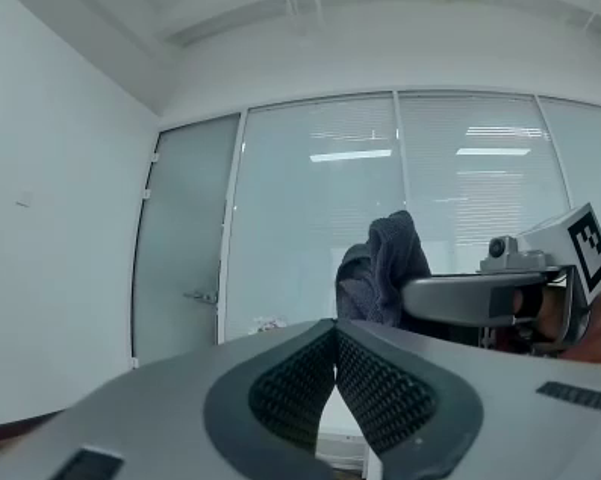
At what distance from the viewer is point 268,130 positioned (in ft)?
4.742

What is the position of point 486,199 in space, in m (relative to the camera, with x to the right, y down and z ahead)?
(0.978, -0.194, 0.958)

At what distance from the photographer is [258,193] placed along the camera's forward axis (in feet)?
4.618

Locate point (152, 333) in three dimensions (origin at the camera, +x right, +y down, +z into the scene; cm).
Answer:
(-110.5, 71.3, 155.5)

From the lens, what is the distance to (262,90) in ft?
4.910

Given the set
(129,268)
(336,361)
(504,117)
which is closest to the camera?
(336,361)

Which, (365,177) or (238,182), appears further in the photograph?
(238,182)

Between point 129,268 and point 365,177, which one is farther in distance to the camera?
point 129,268

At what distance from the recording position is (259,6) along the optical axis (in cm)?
153.0

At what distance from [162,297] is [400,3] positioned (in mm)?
3047

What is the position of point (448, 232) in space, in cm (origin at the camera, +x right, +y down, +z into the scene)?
(74.8, -2.3, 101.4)

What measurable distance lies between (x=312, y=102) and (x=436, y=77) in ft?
2.814

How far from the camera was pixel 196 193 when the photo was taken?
1.557 m

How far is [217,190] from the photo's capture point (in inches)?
58.94

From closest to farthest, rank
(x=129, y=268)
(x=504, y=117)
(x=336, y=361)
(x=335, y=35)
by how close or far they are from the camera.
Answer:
(x=336, y=361), (x=504, y=117), (x=335, y=35), (x=129, y=268)

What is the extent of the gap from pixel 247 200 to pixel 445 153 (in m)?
1.222

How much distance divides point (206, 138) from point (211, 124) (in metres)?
0.122

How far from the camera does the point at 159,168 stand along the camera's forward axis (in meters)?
1.733

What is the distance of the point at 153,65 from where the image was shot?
5.489 ft

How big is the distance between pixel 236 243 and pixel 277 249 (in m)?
0.278

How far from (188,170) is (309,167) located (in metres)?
0.955

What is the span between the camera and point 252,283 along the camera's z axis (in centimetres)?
135.4
